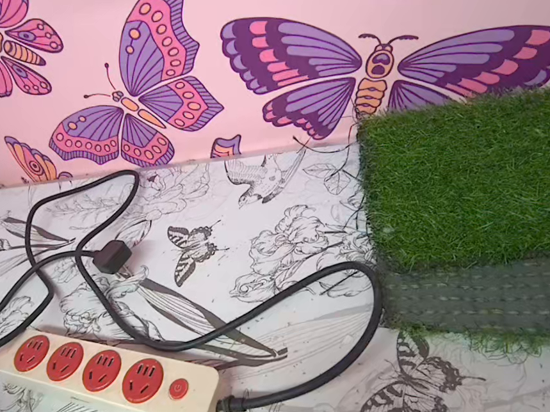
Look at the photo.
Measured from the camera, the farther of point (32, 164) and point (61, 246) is point (32, 164).
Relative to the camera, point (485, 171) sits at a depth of four hundred twenty-nine millimetres.
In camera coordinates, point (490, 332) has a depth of three hundred thirty-five millimetres.
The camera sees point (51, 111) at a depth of six hundred thirty-six millimetres.
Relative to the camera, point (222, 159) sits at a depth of six hundred three millimetres.
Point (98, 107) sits six hundred twenty millimetres from the camera.
